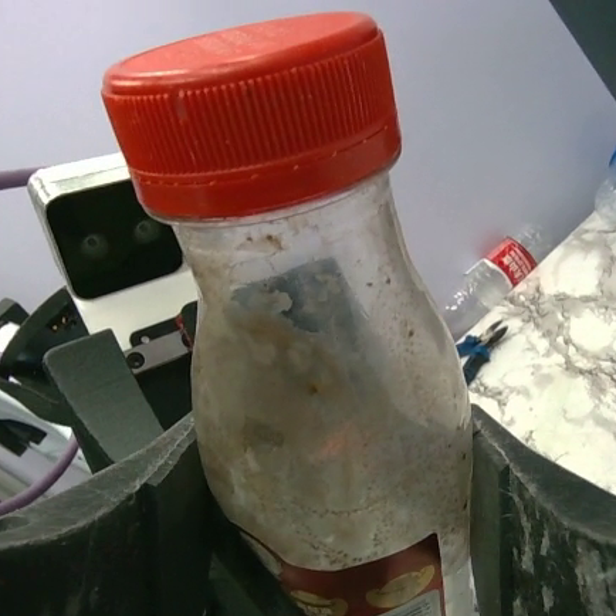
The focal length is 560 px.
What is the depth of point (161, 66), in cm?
7.2
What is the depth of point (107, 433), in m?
0.155
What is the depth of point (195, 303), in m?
0.199
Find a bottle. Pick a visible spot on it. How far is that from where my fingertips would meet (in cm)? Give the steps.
Where the fingertips would meet: at (348, 417), depth: about 14.9 cm
Bottle: at (257, 131), depth: about 7.0 cm
Ahead = object depth - fingertip depth = 7.0 - 14.9 = -7.9 cm
Right of the fingertips: about -0.8 cm
Down from the fingertips: about -4.7 cm
Straight-line distance = sqrt(ahead^2 + right^2 + down^2) = sqrt((-7.9)^2 + (-0.8)^2 + (-4.7)^2) = 9.2 cm
